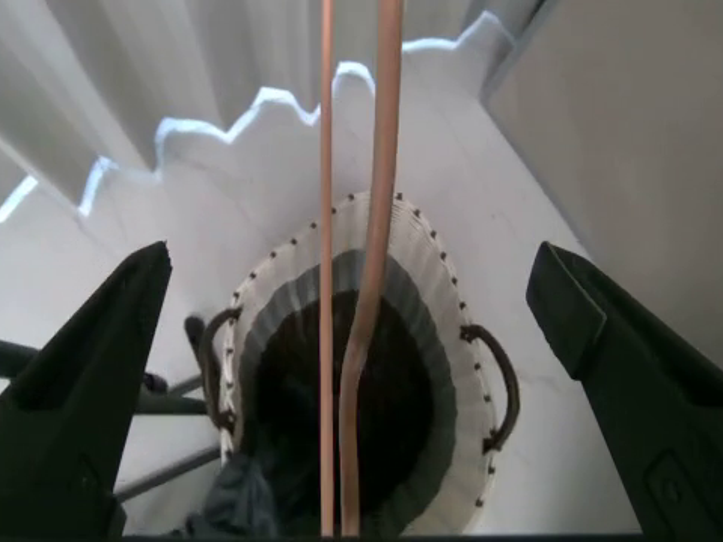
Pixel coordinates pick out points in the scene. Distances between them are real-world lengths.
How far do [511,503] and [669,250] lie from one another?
573 mm

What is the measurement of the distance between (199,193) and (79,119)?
0.947ft

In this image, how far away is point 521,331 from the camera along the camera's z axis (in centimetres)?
106.8

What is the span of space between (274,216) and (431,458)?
62.0cm

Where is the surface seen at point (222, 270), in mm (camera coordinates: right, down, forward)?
(-307, -2, 1040)

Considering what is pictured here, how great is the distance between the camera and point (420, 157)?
45.56 inches

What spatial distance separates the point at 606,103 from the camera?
95.3 centimetres

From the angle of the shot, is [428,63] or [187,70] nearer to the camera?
[187,70]

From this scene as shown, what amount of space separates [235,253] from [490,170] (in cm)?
62.0

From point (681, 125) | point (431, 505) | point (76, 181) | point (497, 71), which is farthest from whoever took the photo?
point (497, 71)

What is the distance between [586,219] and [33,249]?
121.5 cm

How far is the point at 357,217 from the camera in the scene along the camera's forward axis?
0.680m

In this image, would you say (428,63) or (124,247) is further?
(428,63)

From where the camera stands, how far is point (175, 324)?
99.6cm

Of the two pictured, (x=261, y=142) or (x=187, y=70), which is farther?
(x=261, y=142)

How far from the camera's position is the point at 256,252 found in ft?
3.471

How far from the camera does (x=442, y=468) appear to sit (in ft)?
2.155

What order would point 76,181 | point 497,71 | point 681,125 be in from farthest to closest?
point 497,71 > point 76,181 > point 681,125

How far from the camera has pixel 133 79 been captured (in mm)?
855

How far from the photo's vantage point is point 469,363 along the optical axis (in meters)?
0.595

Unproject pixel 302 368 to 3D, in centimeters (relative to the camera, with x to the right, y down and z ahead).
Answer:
(-12.2, 19.5, 96.7)

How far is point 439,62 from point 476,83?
0.108m

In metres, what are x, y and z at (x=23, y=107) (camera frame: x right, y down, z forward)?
(-0.581, -0.282, 0.771)
